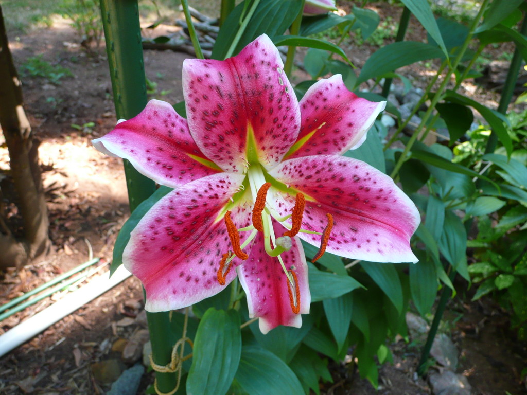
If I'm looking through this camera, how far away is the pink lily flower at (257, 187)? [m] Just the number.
0.384
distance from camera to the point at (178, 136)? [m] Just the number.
0.354
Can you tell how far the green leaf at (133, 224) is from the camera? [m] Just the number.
0.388
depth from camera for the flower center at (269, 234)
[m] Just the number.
0.373
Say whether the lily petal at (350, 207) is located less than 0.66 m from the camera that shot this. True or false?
true
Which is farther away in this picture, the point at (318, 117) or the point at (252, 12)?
point at (252, 12)
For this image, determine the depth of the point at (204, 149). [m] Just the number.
0.360
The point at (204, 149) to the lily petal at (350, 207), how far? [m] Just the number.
0.096
